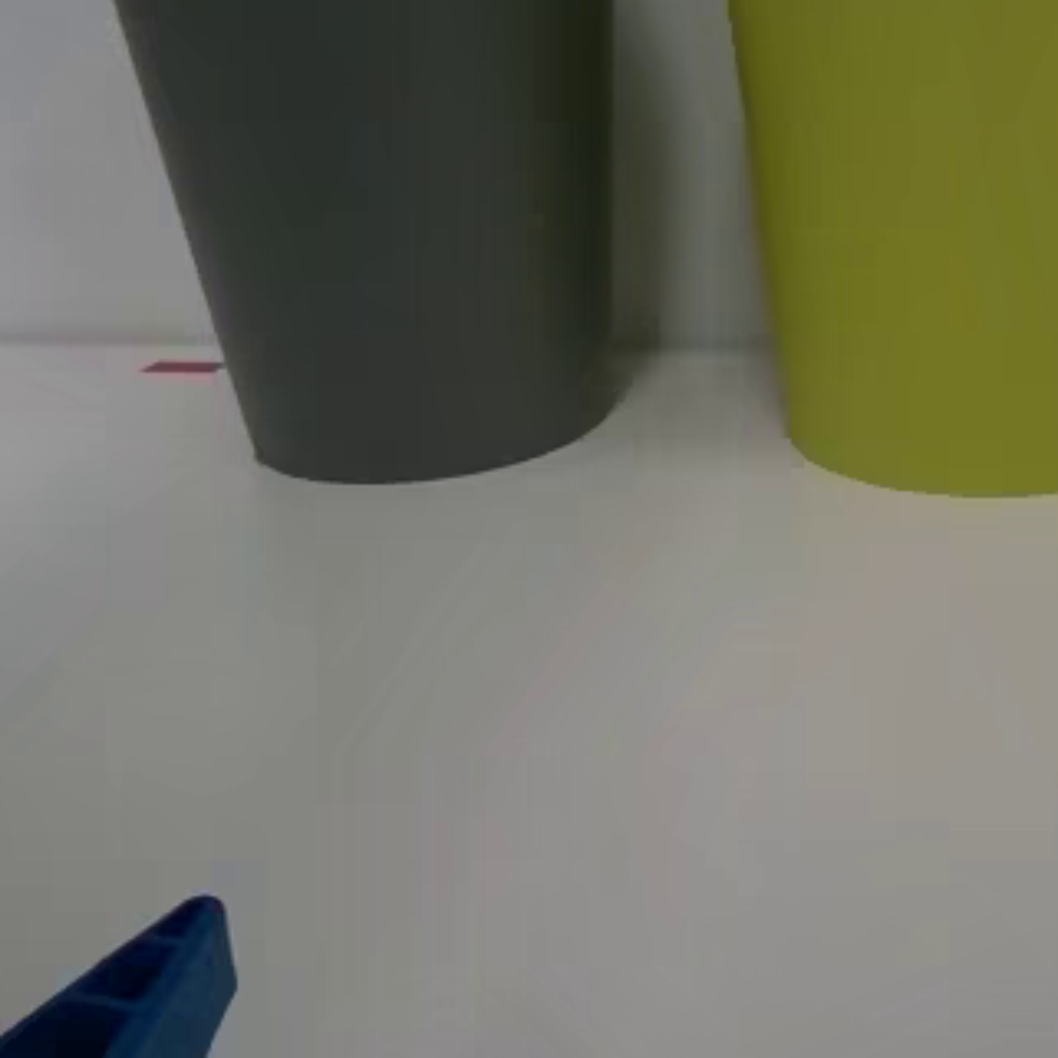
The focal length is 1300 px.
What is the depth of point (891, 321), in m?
0.437
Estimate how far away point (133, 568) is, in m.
0.449
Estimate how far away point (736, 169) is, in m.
0.605
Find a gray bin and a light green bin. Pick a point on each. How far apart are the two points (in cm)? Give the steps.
Gray bin: at (380, 117), depth ≈ 44.0 cm
Light green bin: at (1000, 77), depth ≈ 38.8 cm
Gap in the image plane ≈ 19.9 cm
Depth gap = 44.0 - 38.8 = 5.2 cm
Total distance = √(gap in the image plane² + depth gap²) = √(19.9² + 5.2²) = 20.6 cm
